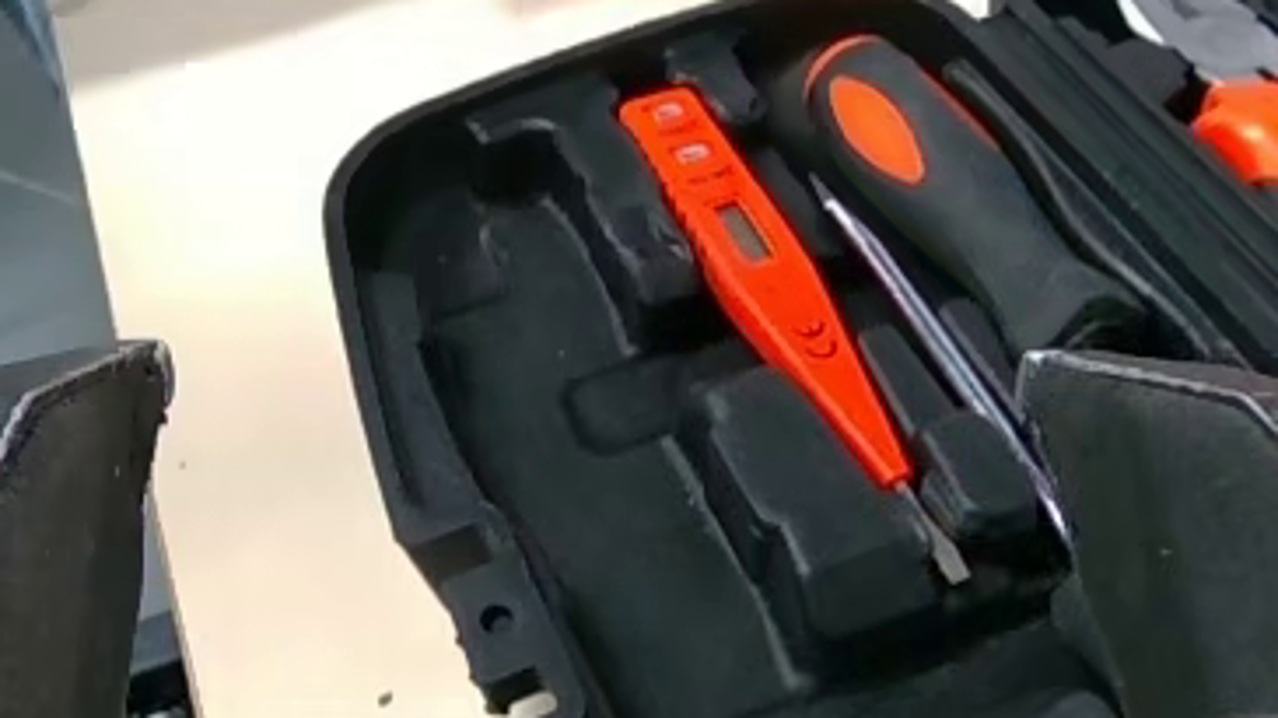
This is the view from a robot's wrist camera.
Teleop here, how wide is the thin red tester so I can set the jaws, in inches? 0.8 inches
